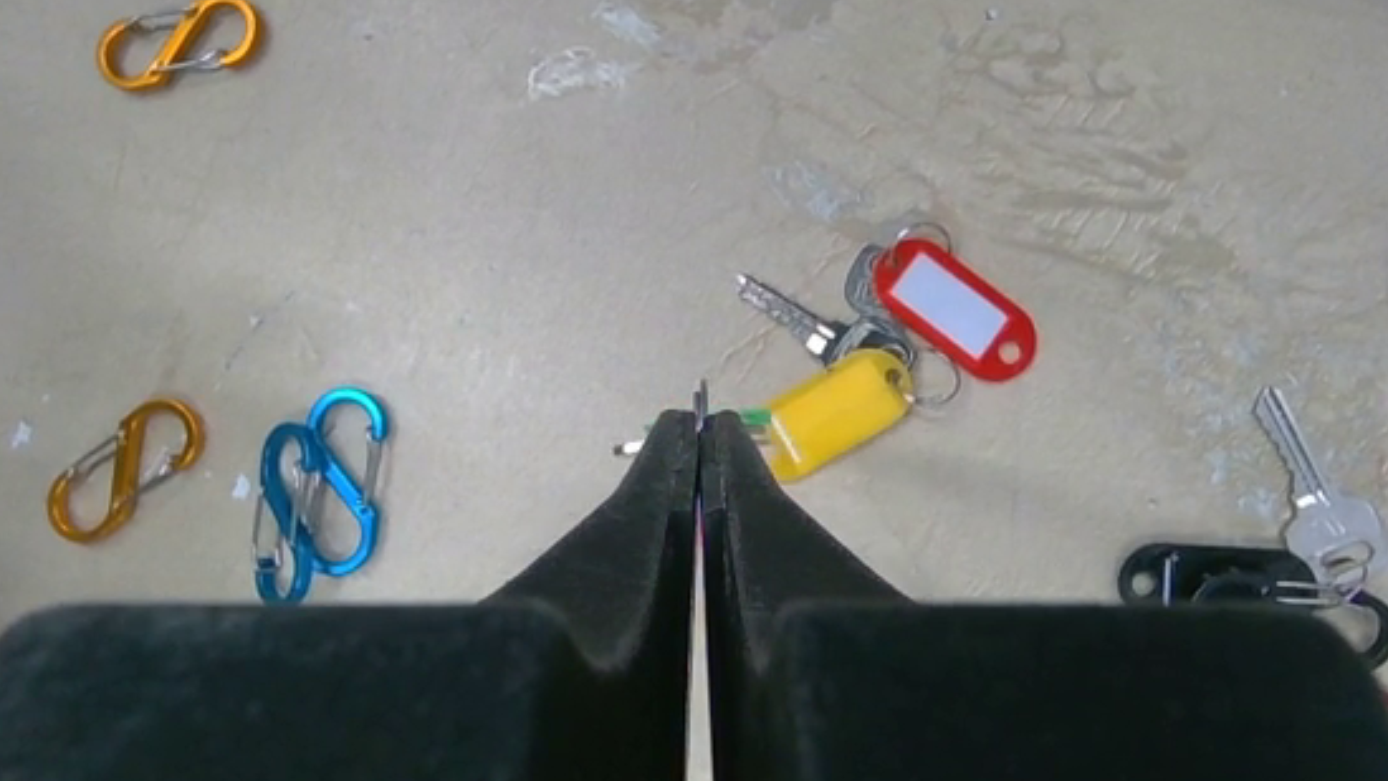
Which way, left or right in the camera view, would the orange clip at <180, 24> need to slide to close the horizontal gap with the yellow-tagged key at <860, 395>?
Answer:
right
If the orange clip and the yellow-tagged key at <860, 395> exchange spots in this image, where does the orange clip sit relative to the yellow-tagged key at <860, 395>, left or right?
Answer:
right
